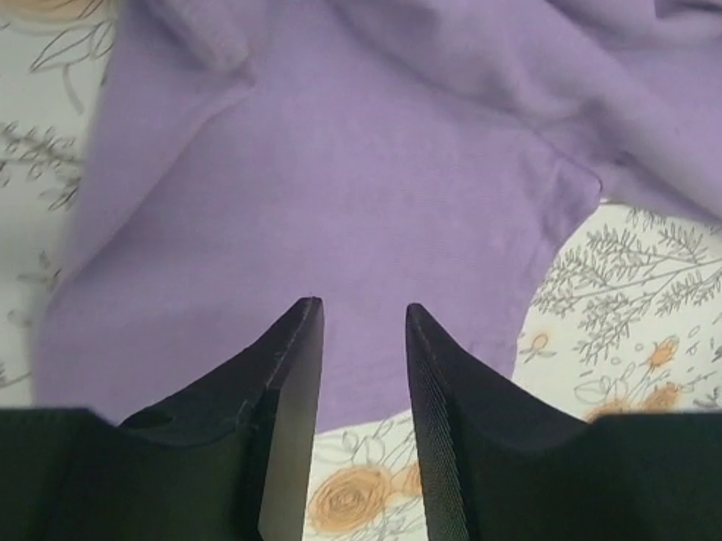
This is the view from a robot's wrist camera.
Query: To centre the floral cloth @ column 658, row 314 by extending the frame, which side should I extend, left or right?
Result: right
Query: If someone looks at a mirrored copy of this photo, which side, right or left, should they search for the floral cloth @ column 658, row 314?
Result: left
